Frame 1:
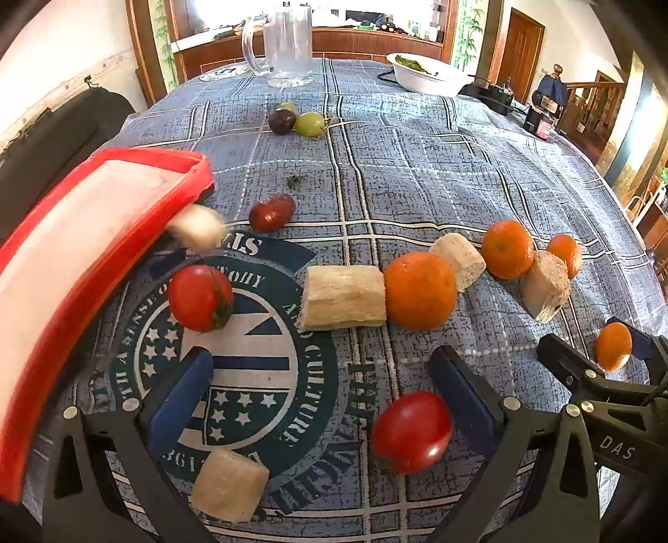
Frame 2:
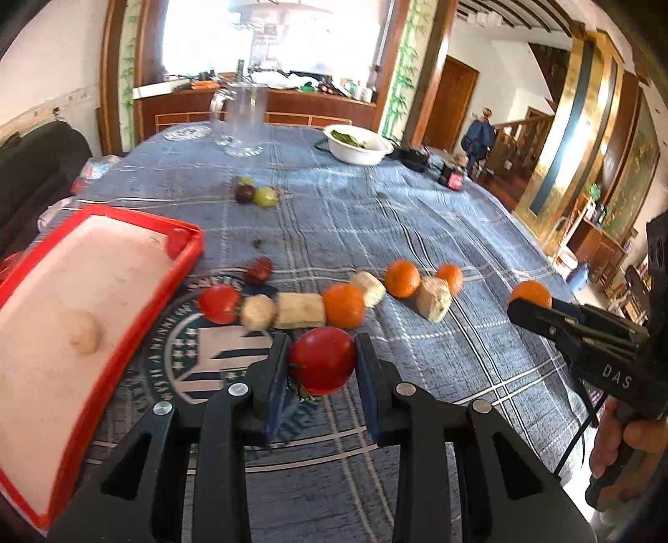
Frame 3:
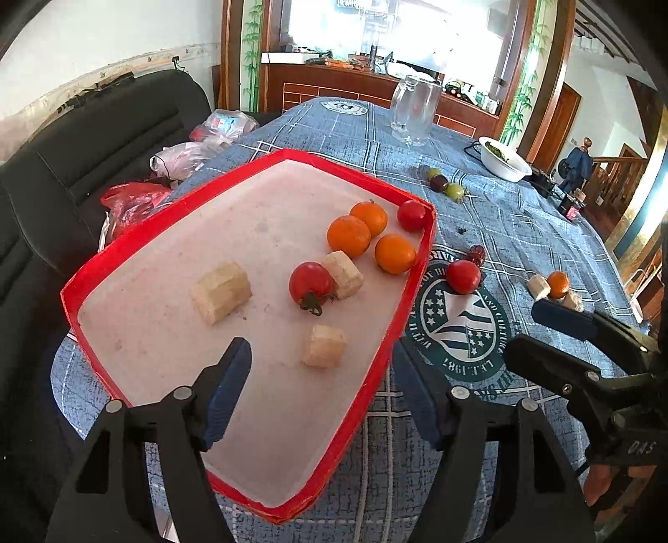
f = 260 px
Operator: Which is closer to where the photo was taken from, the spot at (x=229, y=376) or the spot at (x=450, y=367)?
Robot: the spot at (x=229, y=376)
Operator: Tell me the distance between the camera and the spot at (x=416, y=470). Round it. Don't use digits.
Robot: eleven centimetres
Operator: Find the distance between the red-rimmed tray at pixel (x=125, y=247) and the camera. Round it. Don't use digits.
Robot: sixteen centimetres
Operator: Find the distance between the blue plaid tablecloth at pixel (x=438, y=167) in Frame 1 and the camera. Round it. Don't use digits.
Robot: twenty centimetres
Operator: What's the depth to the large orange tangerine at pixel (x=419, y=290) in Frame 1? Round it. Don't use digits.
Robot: ten centimetres
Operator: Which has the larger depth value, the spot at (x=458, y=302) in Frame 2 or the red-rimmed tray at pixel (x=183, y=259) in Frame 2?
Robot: the spot at (x=458, y=302) in Frame 2
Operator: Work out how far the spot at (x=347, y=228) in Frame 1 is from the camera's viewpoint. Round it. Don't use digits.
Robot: fifteen centimetres
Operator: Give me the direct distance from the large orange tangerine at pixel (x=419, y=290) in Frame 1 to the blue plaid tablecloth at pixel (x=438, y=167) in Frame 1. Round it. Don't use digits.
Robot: fifteen centimetres
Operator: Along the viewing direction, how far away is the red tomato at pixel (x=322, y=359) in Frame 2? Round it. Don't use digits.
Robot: ten centimetres
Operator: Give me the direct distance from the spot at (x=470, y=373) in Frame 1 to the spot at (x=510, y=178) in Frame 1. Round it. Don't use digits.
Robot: twenty-three centimetres
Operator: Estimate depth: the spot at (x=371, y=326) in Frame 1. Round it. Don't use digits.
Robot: eleven centimetres
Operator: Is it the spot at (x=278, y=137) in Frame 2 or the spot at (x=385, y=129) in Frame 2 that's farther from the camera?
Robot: the spot at (x=385, y=129) in Frame 2
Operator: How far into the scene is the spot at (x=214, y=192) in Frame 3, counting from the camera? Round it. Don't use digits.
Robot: twenty-three centimetres
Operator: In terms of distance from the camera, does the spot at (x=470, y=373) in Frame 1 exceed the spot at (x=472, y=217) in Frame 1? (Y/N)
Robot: N
